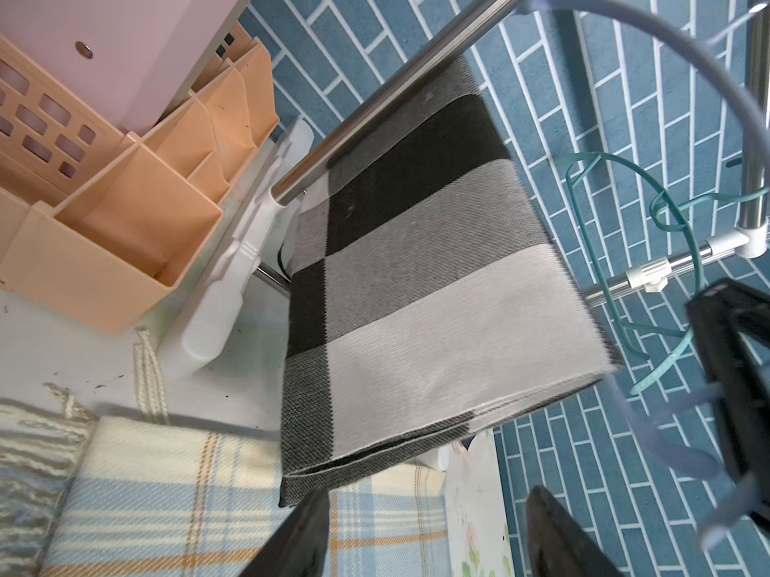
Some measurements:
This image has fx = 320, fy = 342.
Q1. How far should the end effector advance along its axis to be level with the plaid cloth near [445, 329], in millimetres? No need to be exact. Leave out the unit.
A1. 110

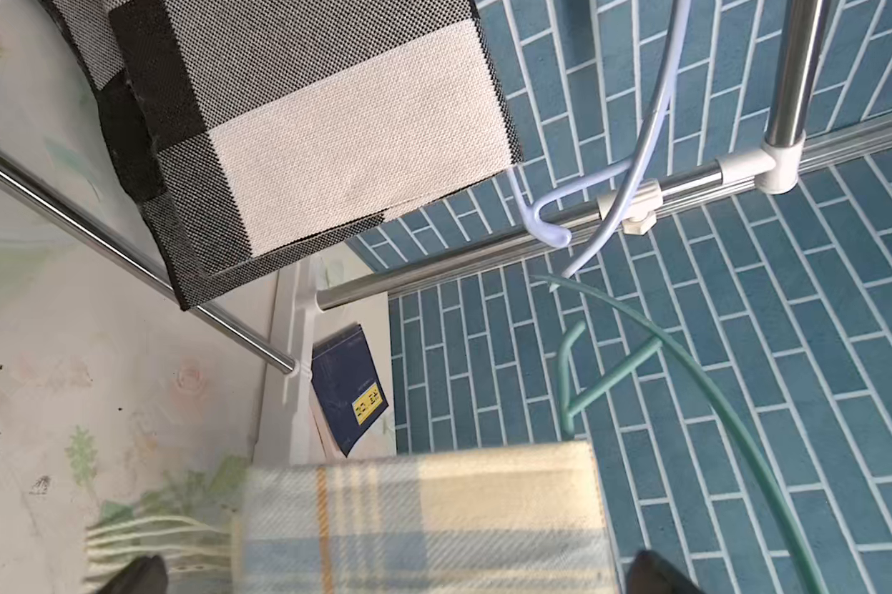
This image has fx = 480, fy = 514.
Q2. How far should the end effector advance along its axis to be level with the plaid cloth near [425, 569], in millimetres? No need to be exact. Leave out the unit.
A2. 91

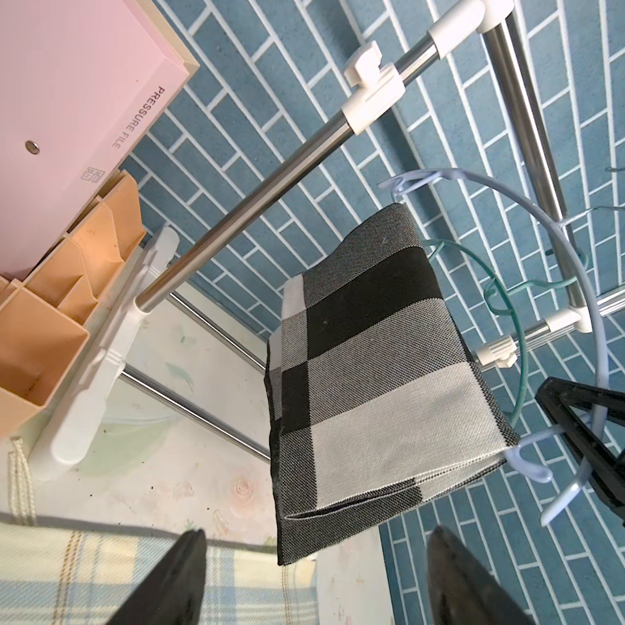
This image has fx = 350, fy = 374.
Q3. How far should the end effector advance along its axis to be level with the plaid cloth near [395, 402], in millimetres? No need to be exact. Leave out the unit.
A3. 187

